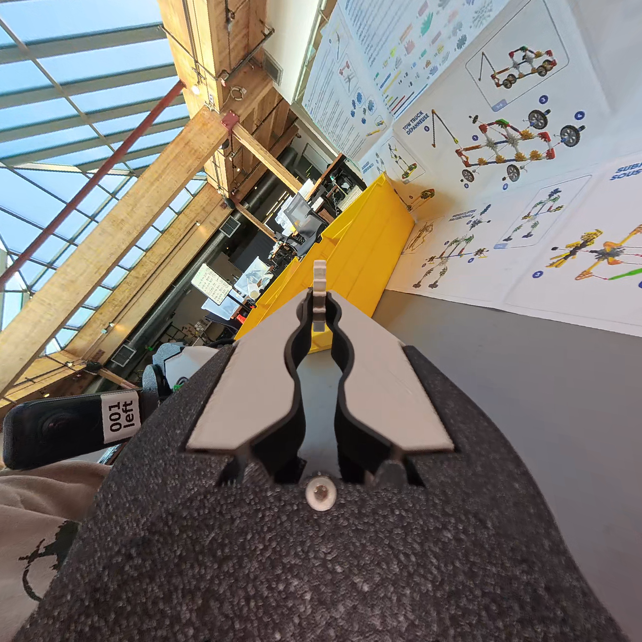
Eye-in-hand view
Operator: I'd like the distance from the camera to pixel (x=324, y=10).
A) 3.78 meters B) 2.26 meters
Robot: A
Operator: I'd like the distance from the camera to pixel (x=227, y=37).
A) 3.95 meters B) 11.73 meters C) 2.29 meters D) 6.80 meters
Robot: A
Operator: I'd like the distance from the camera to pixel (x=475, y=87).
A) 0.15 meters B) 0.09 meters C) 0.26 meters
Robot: C
